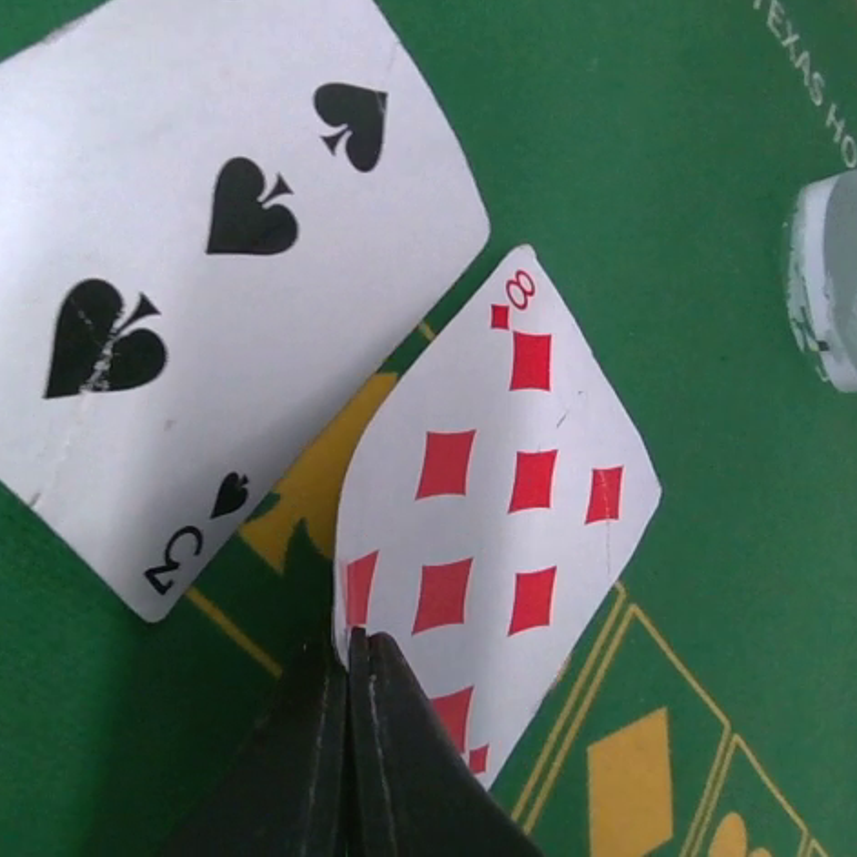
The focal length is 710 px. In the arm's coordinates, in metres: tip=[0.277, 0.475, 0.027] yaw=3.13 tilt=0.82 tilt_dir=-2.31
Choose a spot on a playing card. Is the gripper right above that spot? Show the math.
Playing card: at (130, 257)
Spot straight below the gripper: (329, 671)
Offset right in the image: about -0.031 m
Offset up in the image: about 0.053 m
Image right, in the arm's axes = (cos(yaw), sin(yaw)) = (cos(3.13), sin(3.13)) = (-1.000, 0.012)
Image up, in the arm's axes = (-sin(yaw), cos(yaw)) = (-0.012, -1.000)
Move = offset right * image right + offset up * image up = -0.031 * (-1.000, 0.012) + 0.053 * (-0.012, -1.000) = (0.030, -0.053) m
Goal = tip + move = (0.277, 0.475) + (0.030, -0.053) = (0.307, 0.422) m
Length of the move = sqrt(0.030^2 + (-0.053)^2) = 0.061 m
Lined up (within 0.02 m)? 0.061 >= 0.02, so no
